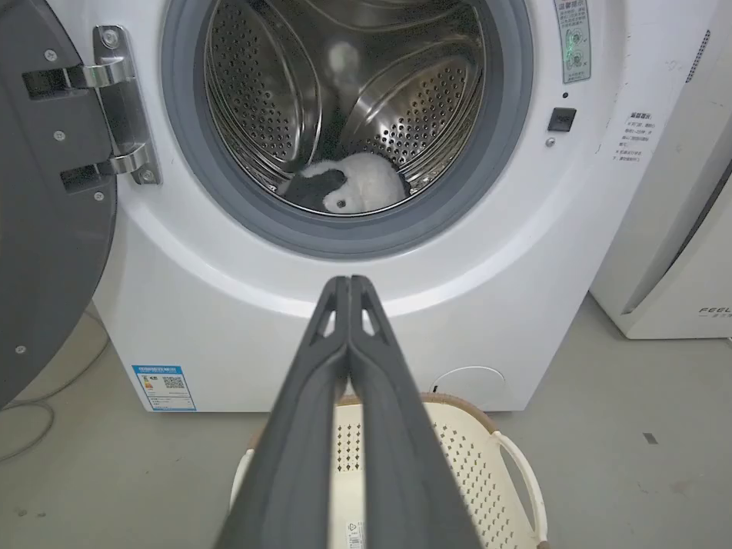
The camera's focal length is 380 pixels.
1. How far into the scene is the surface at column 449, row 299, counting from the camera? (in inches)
18.5
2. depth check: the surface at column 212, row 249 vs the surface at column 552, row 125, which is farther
surface at column 212, row 249
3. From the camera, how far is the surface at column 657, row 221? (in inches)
27.9
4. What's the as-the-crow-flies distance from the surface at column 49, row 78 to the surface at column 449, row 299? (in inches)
17.3
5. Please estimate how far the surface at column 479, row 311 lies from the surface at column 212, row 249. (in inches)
13.3
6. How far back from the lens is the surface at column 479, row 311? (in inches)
19.2
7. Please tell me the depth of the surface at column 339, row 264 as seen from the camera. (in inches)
18.0
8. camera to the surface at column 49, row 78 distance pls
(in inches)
10.5
